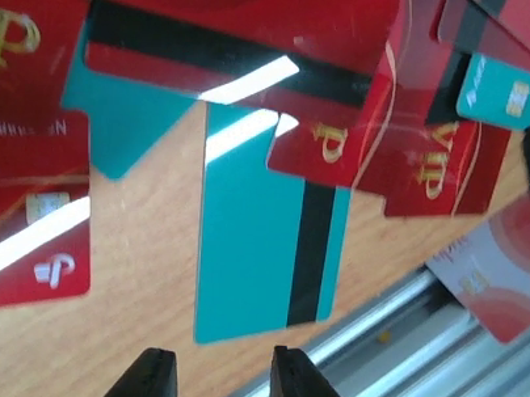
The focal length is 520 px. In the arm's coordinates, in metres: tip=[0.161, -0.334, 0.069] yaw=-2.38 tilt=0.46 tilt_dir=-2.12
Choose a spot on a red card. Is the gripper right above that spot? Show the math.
Red card: at (188, 18)
Going straight down, the gripper lands at: (134, 248)
Gap right in the picture ≈ 0.015 m
Gap up in the picture ≈ 0.063 m
Picture right, in the arm's axes = (cos(yaw), sin(yaw)) = (cos(-2.38), sin(-2.38)) = (-0.724, -0.690)
Picture up, in the arm's axes = (-sin(yaw), cos(yaw)) = (0.690, -0.724)
Move = gap right × picture right + gap up × picture up = 0.015 × (-0.724, -0.690) + 0.063 × (0.690, -0.724) = (0.033, -0.056) m
New position = tip + move = (0.161, -0.334) + (0.033, -0.056) = (0.194, -0.390) m
Length of the move = √(0.033² + (-0.056)²) = 0.065 m
Lined up (within 0.02 m)? 0.065 ≥ 0.02, so no
